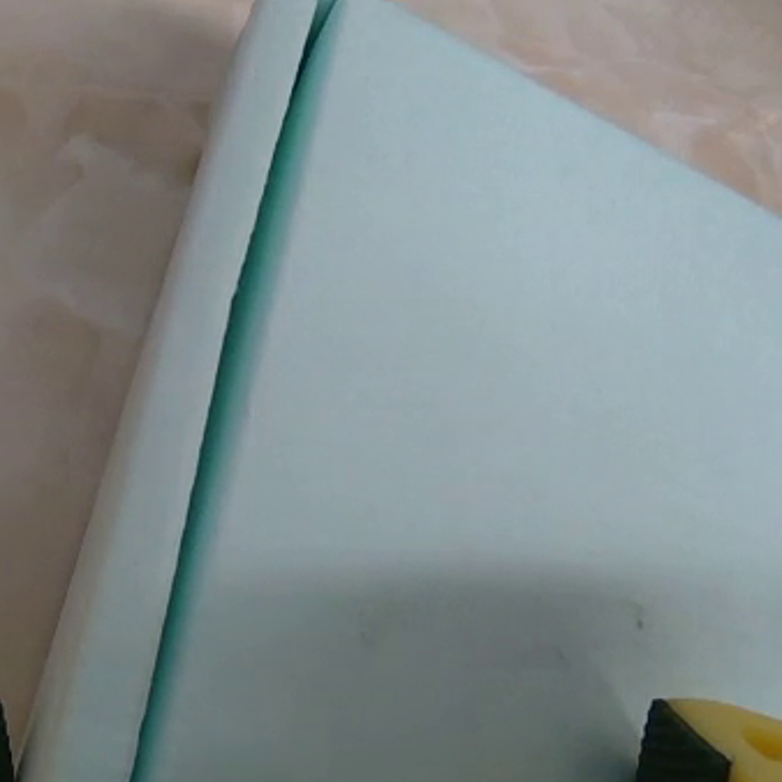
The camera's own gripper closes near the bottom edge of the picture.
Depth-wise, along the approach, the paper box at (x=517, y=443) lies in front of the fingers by 1.9 cm.
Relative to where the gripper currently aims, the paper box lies 2.1 cm right and 2.6 cm up.
